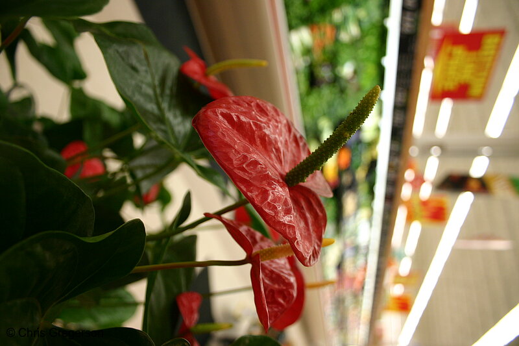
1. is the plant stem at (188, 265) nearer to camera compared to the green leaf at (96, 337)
no
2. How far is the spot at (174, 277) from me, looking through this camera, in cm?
around 37.3cm
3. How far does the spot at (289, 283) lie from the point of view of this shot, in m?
around 0.332m
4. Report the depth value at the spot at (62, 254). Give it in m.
around 0.248m
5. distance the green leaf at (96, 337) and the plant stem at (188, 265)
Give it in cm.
around 6.6cm
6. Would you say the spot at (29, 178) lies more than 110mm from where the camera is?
yes
